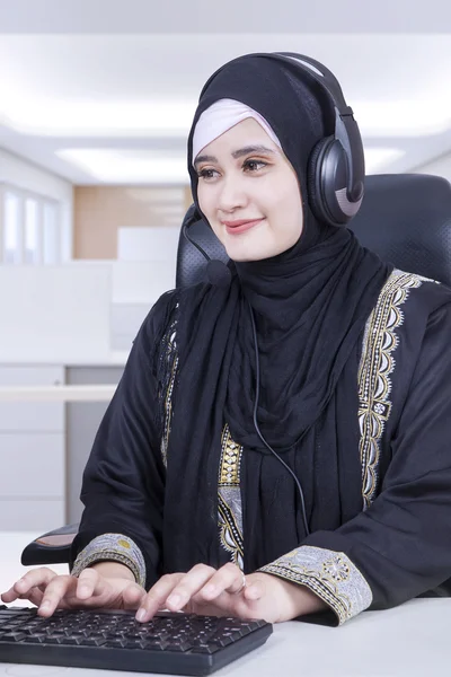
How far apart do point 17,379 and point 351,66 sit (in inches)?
204

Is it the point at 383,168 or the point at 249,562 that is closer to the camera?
the point at 249,562

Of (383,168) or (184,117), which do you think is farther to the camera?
(383,168)

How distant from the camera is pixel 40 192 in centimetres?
1359

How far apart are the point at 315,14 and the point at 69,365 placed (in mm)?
3758

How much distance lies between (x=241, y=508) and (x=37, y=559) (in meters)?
0.30

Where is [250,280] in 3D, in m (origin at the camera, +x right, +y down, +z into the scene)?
(0.03, -0.07, 1.17)

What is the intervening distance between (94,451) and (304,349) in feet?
1.01

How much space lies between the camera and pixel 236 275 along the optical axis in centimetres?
126

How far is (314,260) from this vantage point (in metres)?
1.15

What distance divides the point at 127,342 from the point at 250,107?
3710mm

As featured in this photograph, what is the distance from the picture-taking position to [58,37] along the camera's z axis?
280 inches

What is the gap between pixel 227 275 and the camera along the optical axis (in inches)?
48.1

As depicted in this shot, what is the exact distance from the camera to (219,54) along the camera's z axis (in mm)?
7562

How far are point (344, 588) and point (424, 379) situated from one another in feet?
1.00

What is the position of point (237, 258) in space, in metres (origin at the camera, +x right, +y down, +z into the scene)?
(0.01, -0.09, 1.12)

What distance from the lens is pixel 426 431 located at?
103 centimetres

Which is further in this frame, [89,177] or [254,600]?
[89,177]

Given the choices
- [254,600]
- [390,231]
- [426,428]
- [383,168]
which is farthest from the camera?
[383,168]

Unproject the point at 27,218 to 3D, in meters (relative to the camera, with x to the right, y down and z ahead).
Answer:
(-2.83, -1.72, 13.55)

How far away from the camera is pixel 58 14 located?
6.41 m

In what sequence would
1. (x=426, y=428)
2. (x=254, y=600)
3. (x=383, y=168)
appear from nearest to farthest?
(x=254, y=600) → (x=426, y=428) → (x=383, y=168)

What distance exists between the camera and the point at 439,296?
1158 mm
